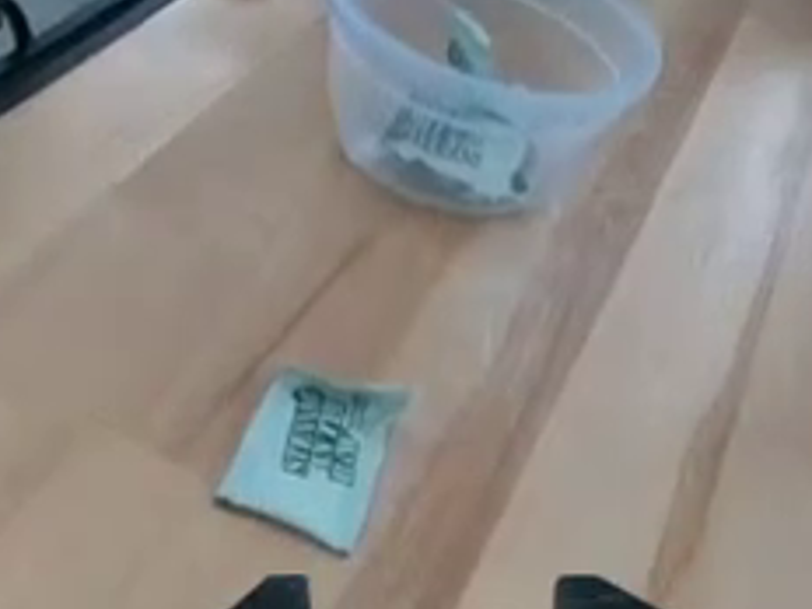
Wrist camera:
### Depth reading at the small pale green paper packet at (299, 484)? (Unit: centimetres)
Around 26.6 cm

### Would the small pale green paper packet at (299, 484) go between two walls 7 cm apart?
Yep

